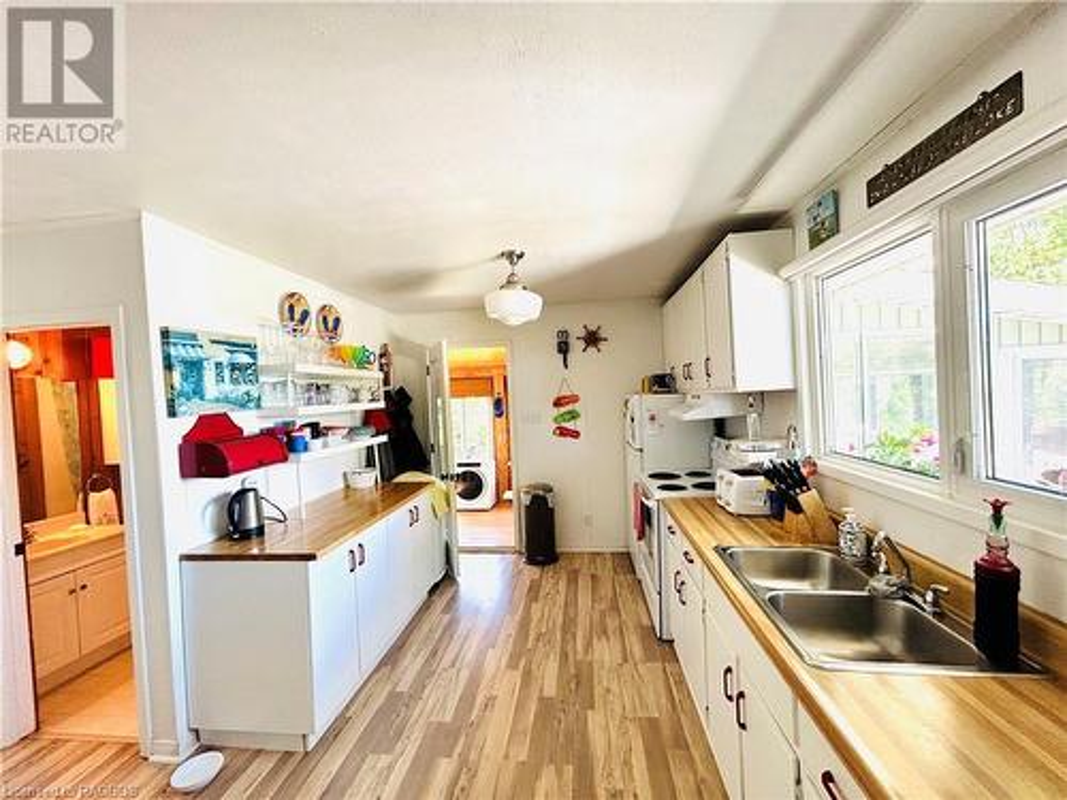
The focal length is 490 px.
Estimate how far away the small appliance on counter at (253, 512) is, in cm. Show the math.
Endpoints: (226, 514), (287, 514)
True size: about 29.5 cm
Apparent size = 287 - 226 = 61 px
Depth = focal length * true size / apparent size = 490 * 29.5 / 61 = 237.0 cm
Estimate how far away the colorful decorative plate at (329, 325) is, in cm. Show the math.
Endpoints: (329, 303), (329, 342)
True size: about 27.8 cm
Apparent size = 342 - 303 = 39 px
Depth = focal length * true size / apparent size = 490 * 27.8 / 39 = 349.3 cm
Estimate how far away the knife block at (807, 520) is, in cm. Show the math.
Endpoints: (810, 489), (810, 545)
True size: about 23.1 cm
Apparent size = 545 - 489 = 56 px
Depth = focal length * true size / apparent size = 490 * 23.1 / 56 = 202.1 cm
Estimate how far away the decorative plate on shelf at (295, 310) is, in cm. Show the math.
Endpoints: (295, 291), (295, 334)
True size: about 27.0 cm
Apparent size = 334 - 291 = 43 px
Depth = focal length * true size / apparent size = 490 * 27.0 / 43 = 307.7 cm
